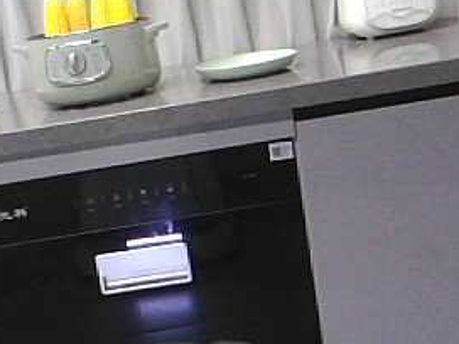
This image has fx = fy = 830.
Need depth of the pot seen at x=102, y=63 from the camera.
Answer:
~4.9 feet
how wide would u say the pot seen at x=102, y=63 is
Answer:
~0.4 feet
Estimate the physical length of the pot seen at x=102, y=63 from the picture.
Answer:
~0.8 feet
